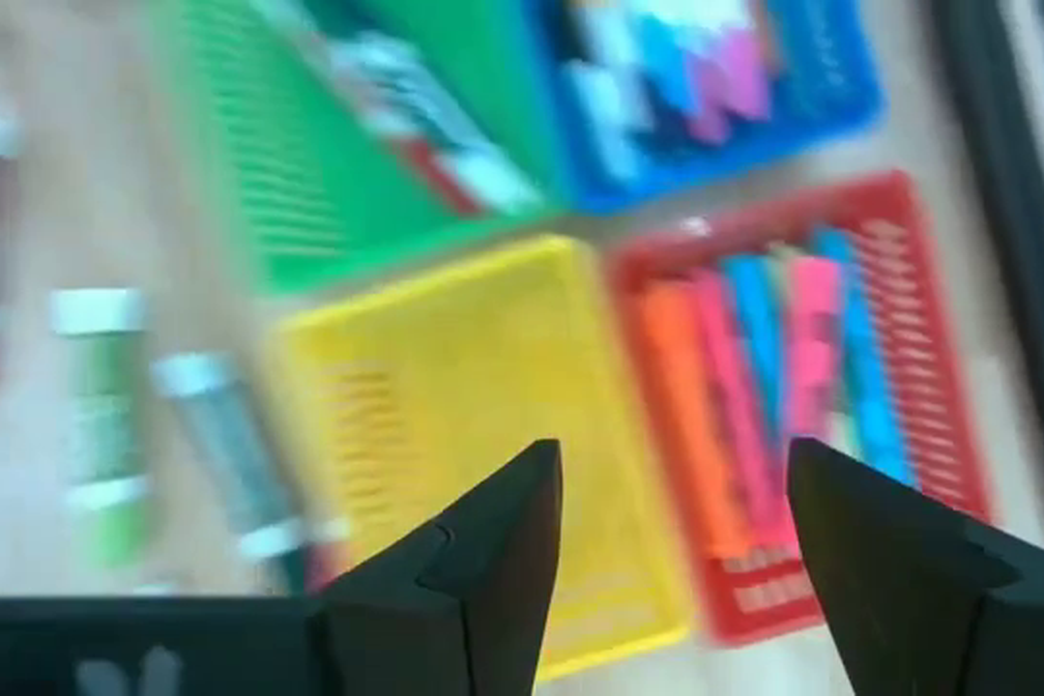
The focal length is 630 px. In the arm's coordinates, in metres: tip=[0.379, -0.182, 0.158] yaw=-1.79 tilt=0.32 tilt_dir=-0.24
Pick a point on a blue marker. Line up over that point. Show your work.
Blue marker: pixel (749, 271)
Where the gripper would land: (639, 381)
Error right in the picture ≈ 0.043 m
Error up in the picture ≈ 0.044 m
Picture right, in the arm's axes = (cos(yaw), sin(yaw)) = (cos(-1.79), sin(-1.79)) = (-0.217, -0.976)
Picture up, in the arm's axes = (-sin(yaw), cos(yaw)) = (0.976, -0.217)
Move = error right × picture right + error up × picture up = 0.043 × (-0.217, -0.976) + 0.044 × (0.976, -0.217) = (0.034, -0.052) m
Goal = tip + move = (0.379, -0.182) + (0.034, -0.052) = (0.413, -0.234) m
Distance to move = √(0.034² + (-0.052)²) = 0.062 m
Lined up to begin with (within 0.02 m)? 0.062 ≥ 0.02, so no
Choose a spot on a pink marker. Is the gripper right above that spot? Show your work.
Pink marker: pixel (718, 325)
Where the gripper would land: (639, 381)
Error right in the picture ≈ 0.032 m
Error up in the picture ≈ 0.022 m
Picture right, in the arm's axes = (cos(yaw), sin(yaw)) = (cos(-1.79), sin(-1.79)) = (-0.217, -0.976)
Picture up, in the arm's axes = (-sin(yaw), cos(yaw)) = (0.976, -0.217)
Move = error right × picture right + error up × picture up = 0.032 × (-0.217, -0.976) + 0.022 × (0.976, -0.217) = (0.015, -0.036) m
Goal = tip + move = (0.379, -0.182) + (0.015, -0.036) = (0.394, -0.218) m
Distance to move = √(0.015² + (-0.036)²) = 0.039 m
Lined up (within 0.02 m)? 0.039 ≥ 0.02, so no
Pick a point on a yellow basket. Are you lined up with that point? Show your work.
Yellow basket: pixel (464, 364)
Where the gripper would land: (639, 381)
Error right in the picture ≈ -0.075 m
Error up in the picture ≈ 0.006 m
Picture right, in the arm's axes = (cos(yaw), sin(yaw)) = (cos(-1.79), sin(-1.79)) = (-0.217, -0.976)
Picture up, in the arm's axes = (-sin(yaw), cos(yaw)) = (0.976, -0.217)
Move = error right × picture right + error up × picture up = -0.075 × (-0.217, -0.976) + 0.006 × (0.976, -0.217) = (0.022, 0.072) m
Goal = tip + move = (0.379, -0.182) + (0.022, 0.072) = (0.401, -0.110) m
Distance to move = √(0.022² + 0.072²) = 0.075 m
Lined up (within 0.02 m)? 0.075 ≥ 0.02, so no
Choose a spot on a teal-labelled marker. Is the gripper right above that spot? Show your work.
Teal-labelled marker: pixel (99, 316)
Where the gripper would land: (639, 381)
Error right in the picture ≈ -0.223 m
Error up in the picture ≈ 0.026 m
Picture right, in the arm's axes = (cos(yaw), sin(yaw)) = (cos(-1.79), sin(-1.79)) = (-0.217, -0.976)
Picture up, in the arm's axes = (-sin(yaw), cos(yaw)) = (0.976, -0.217)
Move = error right × picture right + error up × picture up = -0.223 × (-0.217, -0.976) + 0.026 × (0.976, -0.217) = (0.074, 0.212) m
Goal = tip + move = (0.379, -0.182) + (0.074, 0.212) = (0.453, 0.030) m
Distance to move = √(0.074² + 0.212²) = 0.225 m
Lined up (within 0.02 m)? 0.225 ≥ 0.02, so no
